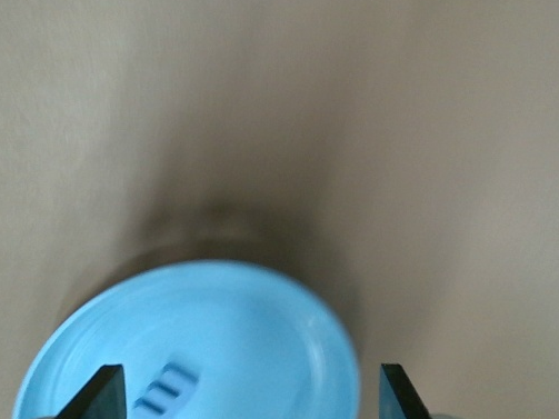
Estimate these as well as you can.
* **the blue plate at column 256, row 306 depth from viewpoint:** 10.3 inches
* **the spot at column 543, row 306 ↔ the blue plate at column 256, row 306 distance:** 9.2 inches
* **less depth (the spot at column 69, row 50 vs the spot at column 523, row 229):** the spot at column 69, row 50
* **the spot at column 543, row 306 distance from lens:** 13.1 inches
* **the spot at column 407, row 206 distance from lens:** 11.2 inches
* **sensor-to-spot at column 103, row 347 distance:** 9.7 inches
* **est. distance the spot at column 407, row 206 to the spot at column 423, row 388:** 5.6 inches
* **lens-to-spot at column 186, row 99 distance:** 9.4 inches
